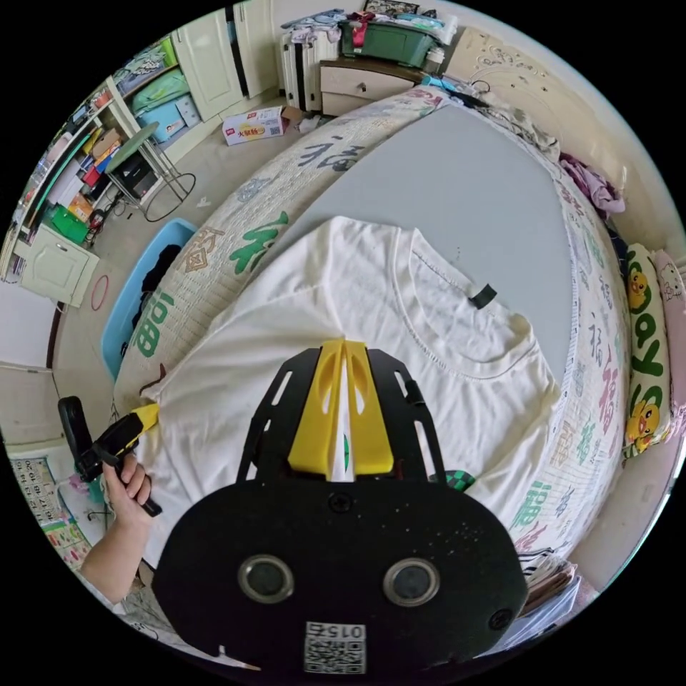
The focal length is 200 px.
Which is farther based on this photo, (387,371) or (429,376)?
(429,376)

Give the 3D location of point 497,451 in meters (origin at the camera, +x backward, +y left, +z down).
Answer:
(-0.178, -0.181, 0.122)

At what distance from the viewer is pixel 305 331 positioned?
18.4cm

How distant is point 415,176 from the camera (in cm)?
22.5

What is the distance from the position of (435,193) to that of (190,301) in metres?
0.361

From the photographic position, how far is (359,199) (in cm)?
21.1

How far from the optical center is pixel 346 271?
19.3 centimetres

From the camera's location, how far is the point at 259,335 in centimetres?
18.2

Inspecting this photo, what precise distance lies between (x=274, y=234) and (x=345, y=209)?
0.091 m

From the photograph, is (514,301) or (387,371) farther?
(514,301)

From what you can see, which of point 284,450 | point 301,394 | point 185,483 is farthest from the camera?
point 185,483

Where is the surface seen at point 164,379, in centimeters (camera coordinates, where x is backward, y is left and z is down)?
(-17.9, 21.1, 3.7)

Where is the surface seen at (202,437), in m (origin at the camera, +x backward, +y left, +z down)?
(-0.169, 0.149, 0.094)

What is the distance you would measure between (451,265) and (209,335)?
278 mm

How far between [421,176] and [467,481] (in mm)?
413

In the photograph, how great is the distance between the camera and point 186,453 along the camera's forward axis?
0.536 ft

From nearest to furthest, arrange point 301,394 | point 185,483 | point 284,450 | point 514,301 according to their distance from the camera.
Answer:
point 284,450
point 301,394
point 185,483
point 514,301

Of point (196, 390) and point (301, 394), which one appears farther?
point (196, 390)

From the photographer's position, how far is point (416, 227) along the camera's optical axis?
210 millimetres

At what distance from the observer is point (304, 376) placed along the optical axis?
0.091m

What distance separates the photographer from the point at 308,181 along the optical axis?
0.766 ft

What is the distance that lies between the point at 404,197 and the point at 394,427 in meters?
0.277

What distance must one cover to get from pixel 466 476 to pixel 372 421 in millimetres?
204
